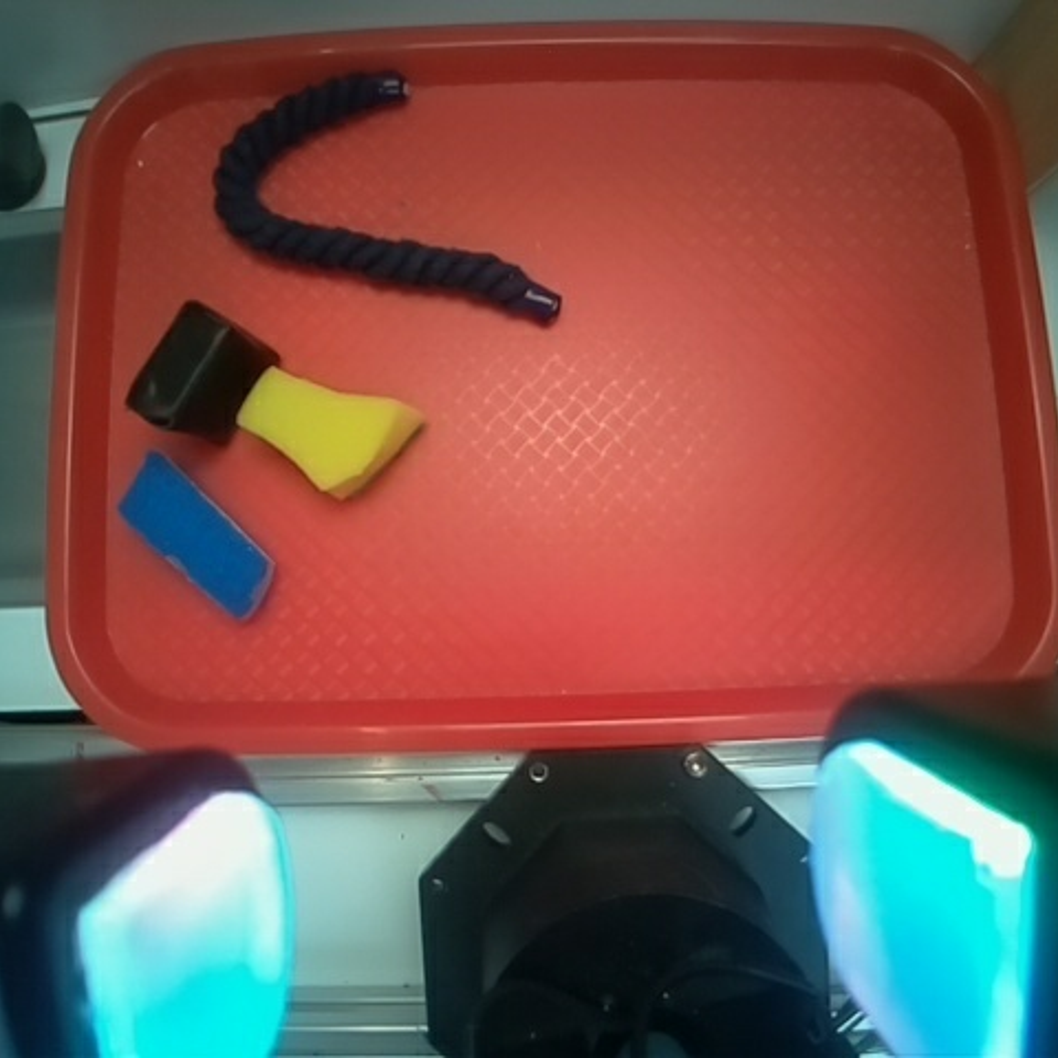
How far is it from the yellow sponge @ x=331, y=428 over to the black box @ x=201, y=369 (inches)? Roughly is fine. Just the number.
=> 2
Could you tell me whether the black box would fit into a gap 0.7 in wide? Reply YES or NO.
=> NO
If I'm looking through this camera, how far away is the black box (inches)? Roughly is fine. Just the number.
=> 10
